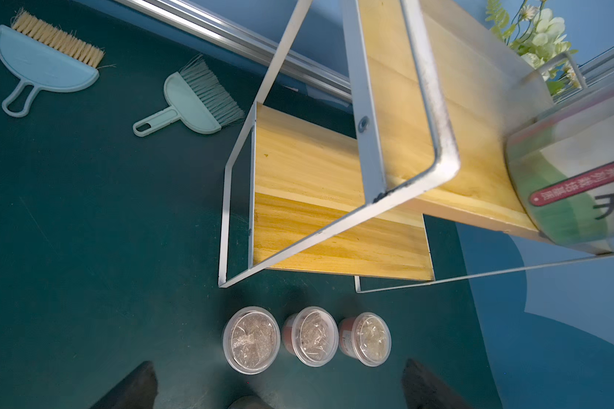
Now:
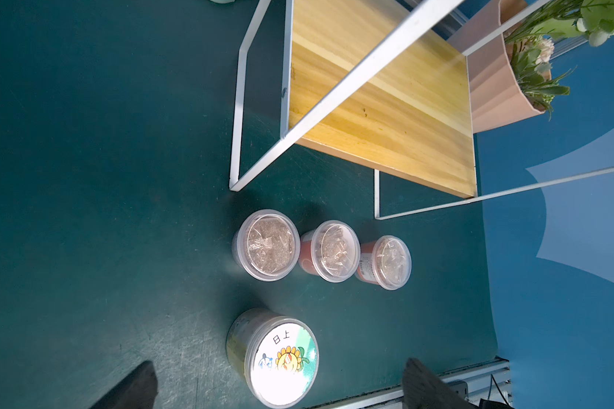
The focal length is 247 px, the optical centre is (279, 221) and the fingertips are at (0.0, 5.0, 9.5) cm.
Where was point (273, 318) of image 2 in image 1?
out of view
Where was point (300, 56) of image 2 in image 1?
[261, 201]
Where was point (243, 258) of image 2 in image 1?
[228, 355]
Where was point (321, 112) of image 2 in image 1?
[279, 257]
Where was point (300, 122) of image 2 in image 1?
[259, 264]
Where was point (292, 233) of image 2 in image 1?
[273, 325]
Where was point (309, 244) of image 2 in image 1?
[290, 331]
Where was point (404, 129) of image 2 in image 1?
[356, 236]
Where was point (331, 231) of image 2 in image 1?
[310, 317]
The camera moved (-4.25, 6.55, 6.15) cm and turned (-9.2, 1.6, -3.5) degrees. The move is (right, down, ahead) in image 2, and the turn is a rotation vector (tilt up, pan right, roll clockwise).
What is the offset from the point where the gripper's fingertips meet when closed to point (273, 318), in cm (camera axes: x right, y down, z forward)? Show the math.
Same point in image 1: out of view, so can't triangulate
Depth ~ 26.5 cm
Right of the camera ~ -0.6 cm
Down from the camera ~ 9.7 cm
From the fingertips = (right, down, depth) - fingertips = (-0.6, 9.7, 26.5) - (0.0, 5.0, 9.5) = (-0.6, 4.7, 17.0) cm
Between the fingers? no
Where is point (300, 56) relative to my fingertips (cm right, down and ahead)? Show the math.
Same point in image 1: (261, 201)
Lens distortion: small, but non-square pixels can throw off triangulation
Depth ~ 21.1 cm
Right of the camera ~ 1.7 cm
Down from the camera ~ -13.2 cm
From the fingertips = (right, down, depth) - fingertips = (1.7, -13.2, 21.1) - (0.0, 5.0, 9.5) = (1.7, -18.2, 11.6) cm
Between the fingers? no
